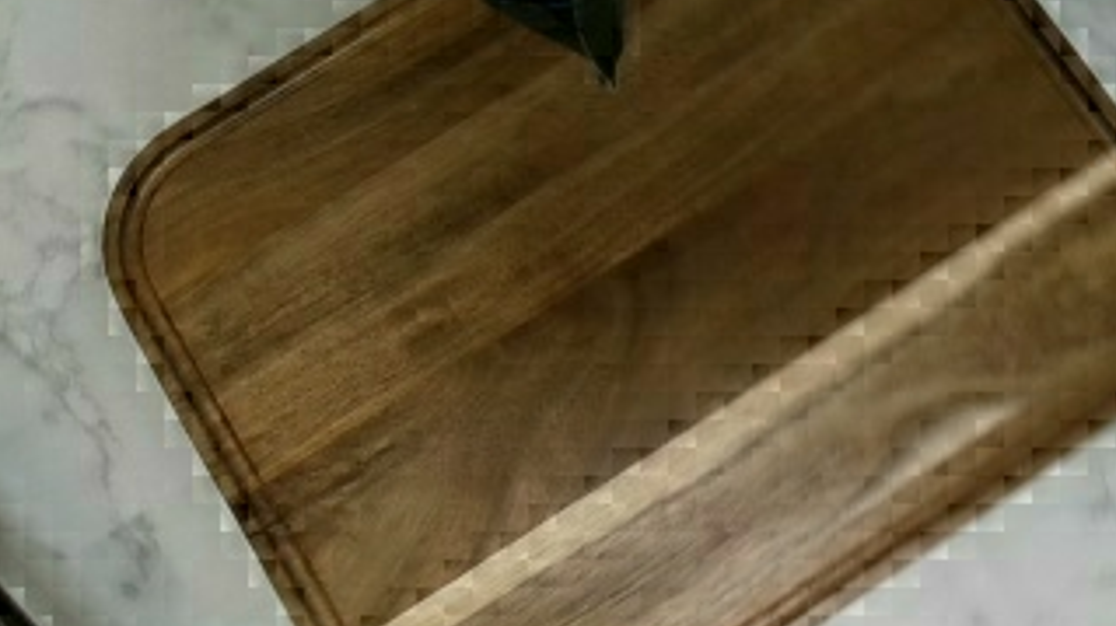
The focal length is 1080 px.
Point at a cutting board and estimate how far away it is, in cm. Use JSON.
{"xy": [620, 351], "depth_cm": 43.8}
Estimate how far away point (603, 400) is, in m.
0.435
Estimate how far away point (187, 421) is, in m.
0.431
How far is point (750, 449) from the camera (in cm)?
43.2
